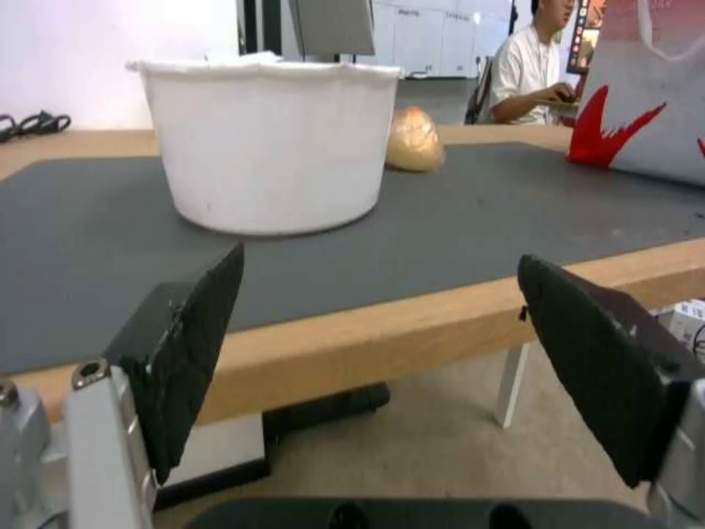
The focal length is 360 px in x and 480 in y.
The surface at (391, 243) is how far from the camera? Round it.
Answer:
About 28 cm
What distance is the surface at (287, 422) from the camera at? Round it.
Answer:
About 117 cm
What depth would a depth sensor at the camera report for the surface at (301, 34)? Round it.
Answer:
About 189 cm
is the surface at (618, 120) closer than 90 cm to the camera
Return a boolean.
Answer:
True
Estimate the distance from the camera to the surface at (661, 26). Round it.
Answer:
About 40 cm
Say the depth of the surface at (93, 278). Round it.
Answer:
About 22 cm
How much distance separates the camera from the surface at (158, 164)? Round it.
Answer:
About 45 cm
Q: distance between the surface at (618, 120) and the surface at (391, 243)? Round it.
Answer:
About 43 cm
